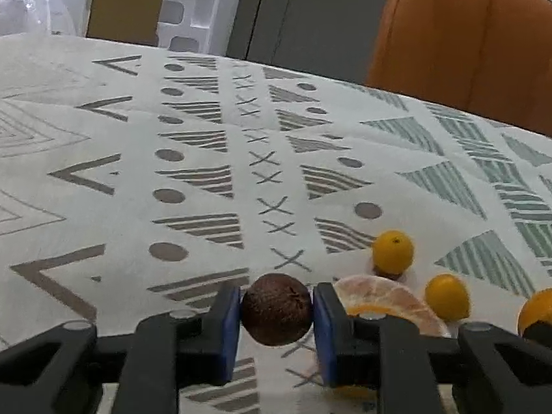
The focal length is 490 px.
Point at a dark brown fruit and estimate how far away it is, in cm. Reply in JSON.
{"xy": [276, 308], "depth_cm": 13.0}
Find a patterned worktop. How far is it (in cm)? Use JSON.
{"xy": [25, 168], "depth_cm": 26.1}
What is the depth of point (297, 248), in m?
0.263
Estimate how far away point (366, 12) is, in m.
1.640
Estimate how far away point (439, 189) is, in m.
0.359
